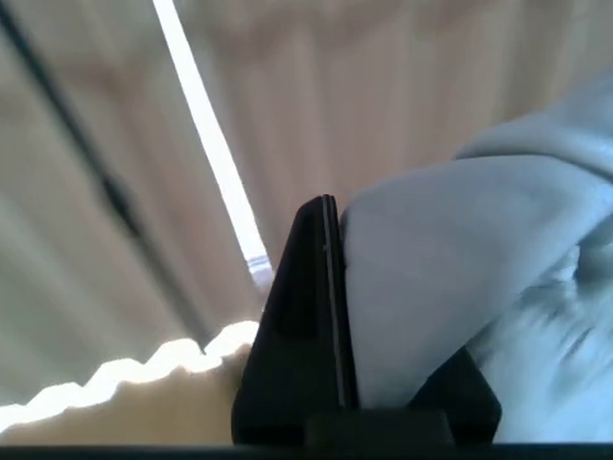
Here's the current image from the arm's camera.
| the surface at [158, 251] depth (from camera) (centimeters) | 89.4 |
| the surface at [13, 386] / the surface at [586, 51] distance (centimeters) | 159.2 |
| Euclidean the surface at [348, 60]–the surface at [121, 371] (centimeters) | 102.4 |
| the surface at [121, 371]-the surface at [586, 51] closer to camera | surface at [586, 51] |
| nearest to cam (the surface at [211, 327]|the surface at [348, 60]) | surface at [348, 60] |
| the surface at [245, 268] range from camera (centimeters) | 98.5 |
